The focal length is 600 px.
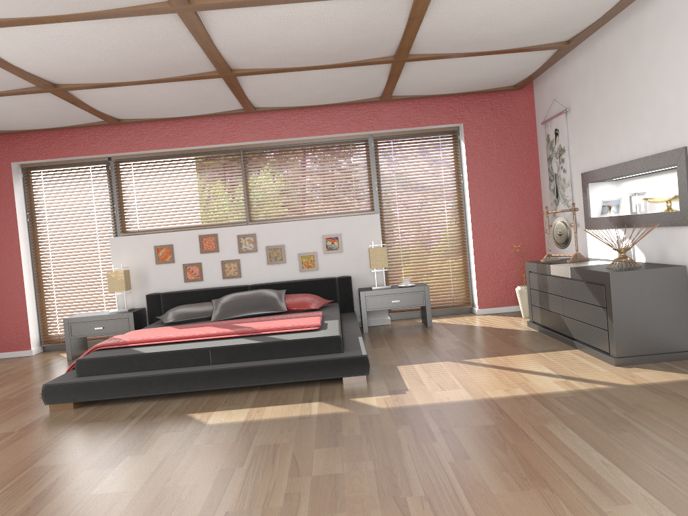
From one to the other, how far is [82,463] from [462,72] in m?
4.20

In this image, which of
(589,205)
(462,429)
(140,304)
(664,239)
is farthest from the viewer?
(140,304)

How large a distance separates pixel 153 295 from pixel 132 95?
2.11 metres

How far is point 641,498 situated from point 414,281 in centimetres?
469

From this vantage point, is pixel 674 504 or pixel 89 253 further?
pixel 89 253

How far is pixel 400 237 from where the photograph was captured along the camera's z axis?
264 inches

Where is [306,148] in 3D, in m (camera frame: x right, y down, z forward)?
(-0.43, -1.24, 6.70)

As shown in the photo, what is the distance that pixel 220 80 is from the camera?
5.00 m

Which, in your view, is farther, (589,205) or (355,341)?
(589,205)

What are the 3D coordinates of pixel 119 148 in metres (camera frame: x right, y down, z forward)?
(-2.43, -1.19, 6.43)

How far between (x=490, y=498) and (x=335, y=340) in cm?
209

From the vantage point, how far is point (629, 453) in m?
2.44

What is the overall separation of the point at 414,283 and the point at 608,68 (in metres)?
2.73

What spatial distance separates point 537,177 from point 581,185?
1063 millimetres

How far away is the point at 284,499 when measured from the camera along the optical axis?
2.30 m

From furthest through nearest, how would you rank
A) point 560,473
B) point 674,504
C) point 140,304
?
point 140,304 > point 560,473 > point 674,504

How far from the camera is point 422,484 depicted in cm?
233

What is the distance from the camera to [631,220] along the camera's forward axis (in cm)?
459

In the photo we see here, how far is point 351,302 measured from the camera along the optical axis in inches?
246

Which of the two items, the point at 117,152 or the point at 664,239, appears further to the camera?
the point at 117,152

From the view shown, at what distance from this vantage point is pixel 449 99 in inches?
255

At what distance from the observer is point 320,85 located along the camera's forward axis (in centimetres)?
523

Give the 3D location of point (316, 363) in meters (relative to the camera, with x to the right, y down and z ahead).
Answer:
(-0.18, 0.70, 3.98)
